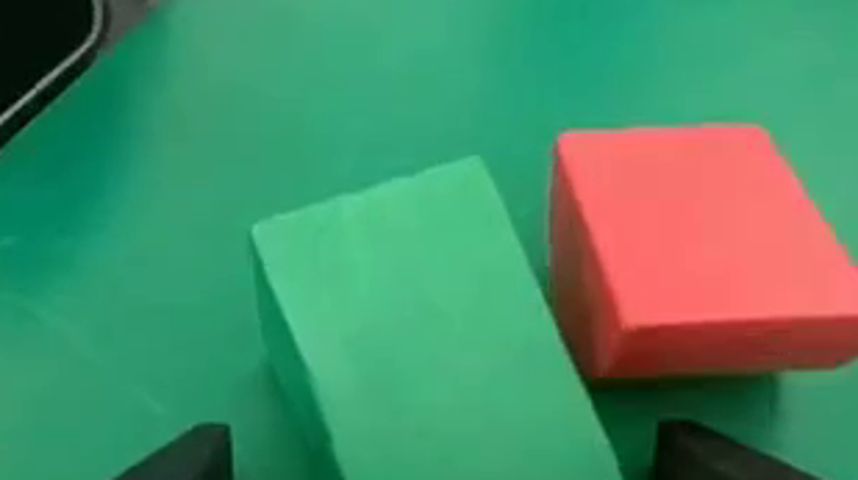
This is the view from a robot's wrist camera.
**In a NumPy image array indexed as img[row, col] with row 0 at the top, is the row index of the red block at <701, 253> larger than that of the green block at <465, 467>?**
No

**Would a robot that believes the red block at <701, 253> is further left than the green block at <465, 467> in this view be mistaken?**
Yes

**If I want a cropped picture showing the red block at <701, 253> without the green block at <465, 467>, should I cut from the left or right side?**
Left

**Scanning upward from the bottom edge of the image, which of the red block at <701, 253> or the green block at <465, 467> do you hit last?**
The red block

